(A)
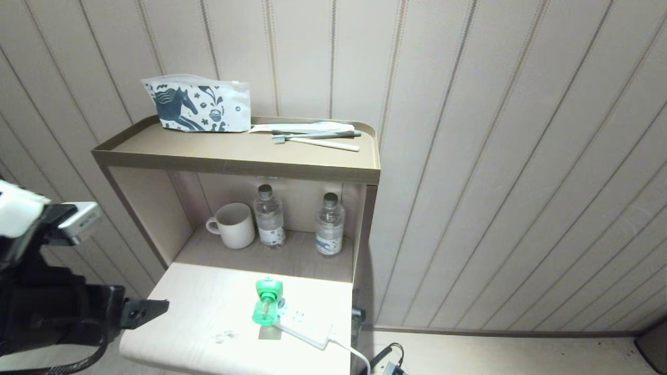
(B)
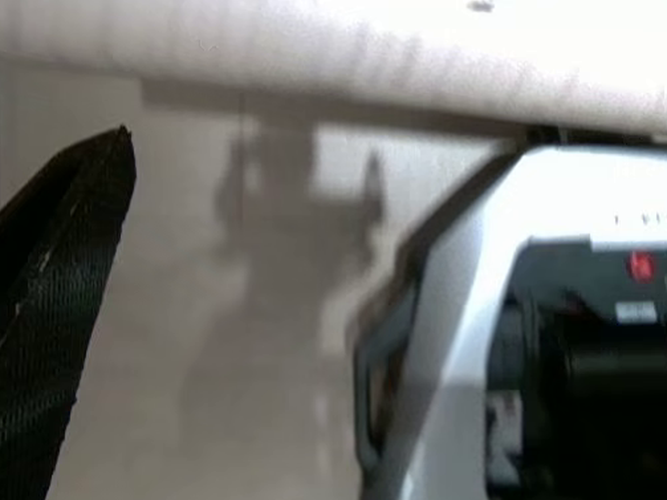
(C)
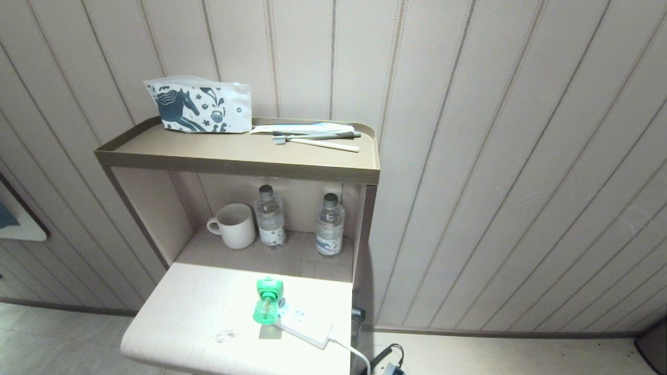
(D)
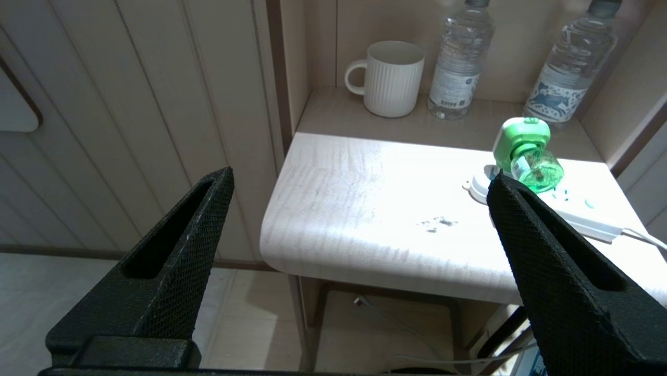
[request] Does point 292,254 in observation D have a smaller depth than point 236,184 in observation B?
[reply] yes
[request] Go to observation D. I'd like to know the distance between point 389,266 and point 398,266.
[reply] 0.9 cm
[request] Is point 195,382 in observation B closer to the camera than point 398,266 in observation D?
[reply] no
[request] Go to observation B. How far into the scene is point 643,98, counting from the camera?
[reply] 36.6 cm
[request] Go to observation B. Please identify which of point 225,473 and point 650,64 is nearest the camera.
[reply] point 650,64
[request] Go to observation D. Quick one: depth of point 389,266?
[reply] 34.7 cm
